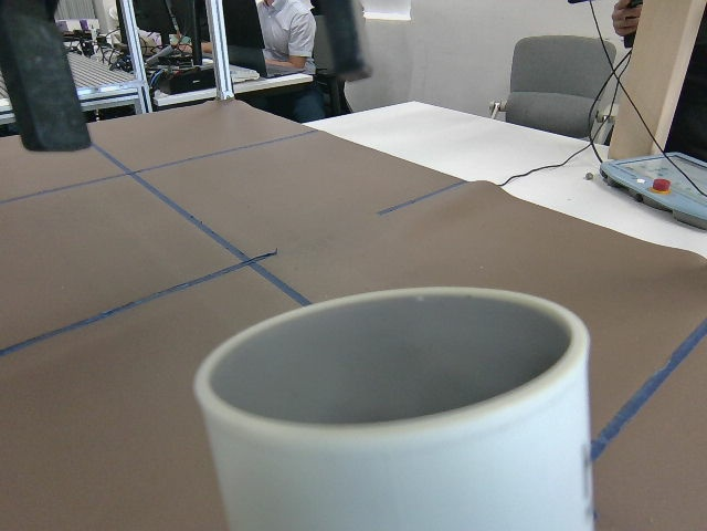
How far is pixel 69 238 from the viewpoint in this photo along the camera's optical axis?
66.8 centimetres

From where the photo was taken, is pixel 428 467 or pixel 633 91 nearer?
pixel 428 467

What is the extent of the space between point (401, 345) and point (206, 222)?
60.4cm

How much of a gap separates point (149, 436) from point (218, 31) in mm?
1094

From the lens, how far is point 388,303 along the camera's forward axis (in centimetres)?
15.0

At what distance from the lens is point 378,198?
0.773 meters

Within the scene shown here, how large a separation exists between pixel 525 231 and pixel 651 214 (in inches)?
17.00

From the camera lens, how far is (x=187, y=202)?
76.7cm

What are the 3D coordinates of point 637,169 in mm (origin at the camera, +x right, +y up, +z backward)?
(589, 195, -1061)

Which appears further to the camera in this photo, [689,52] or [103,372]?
[689,52]

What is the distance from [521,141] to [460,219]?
0.765m

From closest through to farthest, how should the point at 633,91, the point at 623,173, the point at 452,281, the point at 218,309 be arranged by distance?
the point at 218,309
the point at 452,281
the point at 623,173
the point at 633,91

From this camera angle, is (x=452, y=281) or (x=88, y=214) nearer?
(x=452, y=281)

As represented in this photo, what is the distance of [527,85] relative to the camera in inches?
91.98

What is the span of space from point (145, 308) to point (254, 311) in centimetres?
11.5

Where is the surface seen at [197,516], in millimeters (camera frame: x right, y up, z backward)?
(-100, -160, -324)

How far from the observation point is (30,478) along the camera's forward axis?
34.9 centimetres

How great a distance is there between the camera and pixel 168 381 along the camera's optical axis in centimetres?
43.2

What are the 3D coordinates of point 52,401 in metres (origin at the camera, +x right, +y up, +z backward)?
(-0.245, -0.111, -0.413)

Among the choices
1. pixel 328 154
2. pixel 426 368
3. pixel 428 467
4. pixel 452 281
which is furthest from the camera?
pixel 328 154

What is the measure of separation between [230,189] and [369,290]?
0.366 metres

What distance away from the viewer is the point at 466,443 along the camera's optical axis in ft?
0.283

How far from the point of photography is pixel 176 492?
33.9 centimetres
